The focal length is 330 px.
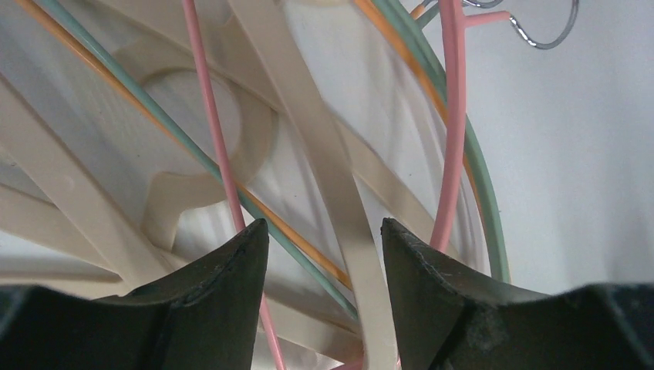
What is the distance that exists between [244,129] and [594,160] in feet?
0.820

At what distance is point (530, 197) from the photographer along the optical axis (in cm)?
22.5

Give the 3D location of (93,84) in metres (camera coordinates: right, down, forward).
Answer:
(-0.099, -0.043, 0.139)

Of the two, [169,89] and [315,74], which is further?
[315,74]

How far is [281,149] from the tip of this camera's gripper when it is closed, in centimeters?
4.6

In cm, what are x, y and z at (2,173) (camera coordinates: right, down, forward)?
(-12.5, -0.5, 12.6)

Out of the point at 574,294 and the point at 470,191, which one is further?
the point at 470,191

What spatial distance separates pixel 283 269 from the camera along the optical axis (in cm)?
17.0

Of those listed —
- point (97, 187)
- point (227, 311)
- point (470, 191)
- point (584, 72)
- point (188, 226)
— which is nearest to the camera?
point (227, 311)

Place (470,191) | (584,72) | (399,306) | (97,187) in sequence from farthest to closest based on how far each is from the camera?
(584,72)
(470,191)
(97,187)
(399,306)

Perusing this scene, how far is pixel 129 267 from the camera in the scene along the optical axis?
0.132m

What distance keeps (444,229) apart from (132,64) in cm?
16.2

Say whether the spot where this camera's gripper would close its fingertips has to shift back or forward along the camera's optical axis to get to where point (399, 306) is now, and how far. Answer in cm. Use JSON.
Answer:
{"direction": "back", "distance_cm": 3.9}

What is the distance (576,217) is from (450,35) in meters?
0.181

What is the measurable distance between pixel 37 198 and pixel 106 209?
0.025m

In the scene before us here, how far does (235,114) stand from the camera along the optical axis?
0.157m

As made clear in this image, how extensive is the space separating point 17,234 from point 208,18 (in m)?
0.117

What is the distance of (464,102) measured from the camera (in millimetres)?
157

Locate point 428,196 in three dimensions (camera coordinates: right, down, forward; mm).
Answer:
(59, 6, 197)

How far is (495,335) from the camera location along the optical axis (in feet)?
0.172

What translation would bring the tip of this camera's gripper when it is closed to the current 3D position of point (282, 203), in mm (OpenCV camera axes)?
(-22, -9, 20)

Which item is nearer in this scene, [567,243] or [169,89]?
[169,89]

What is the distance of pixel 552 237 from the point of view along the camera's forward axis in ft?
0.774

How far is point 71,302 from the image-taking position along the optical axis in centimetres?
3.9

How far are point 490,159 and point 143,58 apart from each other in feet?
0.656

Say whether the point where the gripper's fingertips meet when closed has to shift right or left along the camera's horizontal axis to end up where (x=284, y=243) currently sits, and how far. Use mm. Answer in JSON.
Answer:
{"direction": "left", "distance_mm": 21}

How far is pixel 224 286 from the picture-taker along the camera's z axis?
8.4cm
